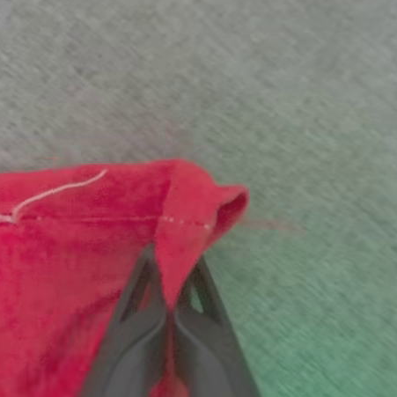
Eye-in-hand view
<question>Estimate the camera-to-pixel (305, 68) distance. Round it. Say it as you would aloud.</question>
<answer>eleven centimetres</answer>
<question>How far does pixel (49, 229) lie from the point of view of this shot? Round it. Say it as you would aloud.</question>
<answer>ten centimetres</answer>
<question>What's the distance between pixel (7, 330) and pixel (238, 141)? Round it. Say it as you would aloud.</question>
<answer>seven centimetres</answer>
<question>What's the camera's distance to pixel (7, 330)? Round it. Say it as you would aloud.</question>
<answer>nine centimetres</answer>
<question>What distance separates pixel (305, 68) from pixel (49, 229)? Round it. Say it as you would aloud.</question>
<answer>seven centimetres</answer>
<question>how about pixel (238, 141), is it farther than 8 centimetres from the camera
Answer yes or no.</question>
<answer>yes</answer>
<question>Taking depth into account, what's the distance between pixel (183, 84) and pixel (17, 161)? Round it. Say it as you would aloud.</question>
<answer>four centimetres</answer>
